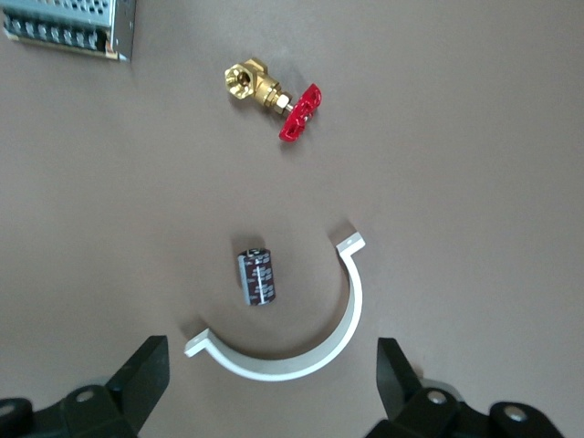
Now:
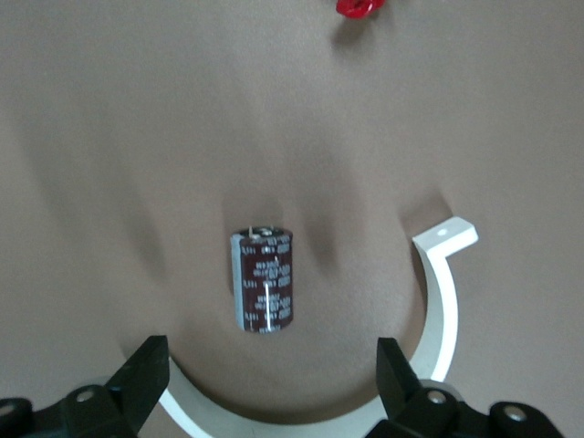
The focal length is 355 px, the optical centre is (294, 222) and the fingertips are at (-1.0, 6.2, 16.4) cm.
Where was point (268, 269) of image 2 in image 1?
[260, 272]
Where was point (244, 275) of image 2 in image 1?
[247, 276]
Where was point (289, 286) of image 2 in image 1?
[272, 279]
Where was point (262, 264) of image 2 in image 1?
[256, 269]
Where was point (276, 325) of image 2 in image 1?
[267, 300]
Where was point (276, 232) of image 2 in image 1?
[261, 251]
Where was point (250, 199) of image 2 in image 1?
[245, 234]
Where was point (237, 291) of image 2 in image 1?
[244, 285]
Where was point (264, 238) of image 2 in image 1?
[255, 256]
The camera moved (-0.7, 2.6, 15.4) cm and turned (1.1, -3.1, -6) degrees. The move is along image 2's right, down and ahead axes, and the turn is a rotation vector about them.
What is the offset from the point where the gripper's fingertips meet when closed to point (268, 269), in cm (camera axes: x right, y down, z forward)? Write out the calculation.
In image 1: (260, 272)
Lens distortion: small
With the camera's turn undone = (260, 272) rotated by (-1.1, 3.1, 6) degrees = (274, 276)
Parallax in y = 276 - 269 = 7 px, too small to triangulate
Depth by eye ≈ 16.4 cm
Right of the camera = (x - centre x) · depth / focal length = (268 - 294) · 16.4 / 355 = -1.2 cm
Down from the camera = (y - centre y) · depth / focal length = (269 - 222) · 16.4 / 355 = 2.2 cm
From the fingertips = (right, down, depth) - fingertips = (-1.2, 2.2, 16.4) - (-1.0, 6.2, 16.4) = (-0.2, -4.0, 0.0) cm
Is that point where the fingertips would close? no
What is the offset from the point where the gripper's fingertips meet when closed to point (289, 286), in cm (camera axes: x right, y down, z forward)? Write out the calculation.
In image 1: (272, 279)
Lens distortion: small
With the camera's turn undone = (272, 279) rotated by (-1.1, 3.1, 6) degrees = (285, 284)
Parallax in x = 285 - 289 = -4 px, too small to triangulate
Depth by eye ≈ 17.3 cm
Right of the camera = (x - centre x) · depth / focal length = (289 - 294) · 17.3 / 355 = -0.2 cm
Down from the camera = (y - centre y) · depth / focal length = (286 - 222) · 17.3 / 355 = 3.1 cm
From the fingertips = (right, down, depth) - fingertips = (-0.2, 3.1, 17.3) - (-1.0, 6.2, 16.4) = (0.8, -3.1, 0.9) cm
Is that point where the fingertips would close? no
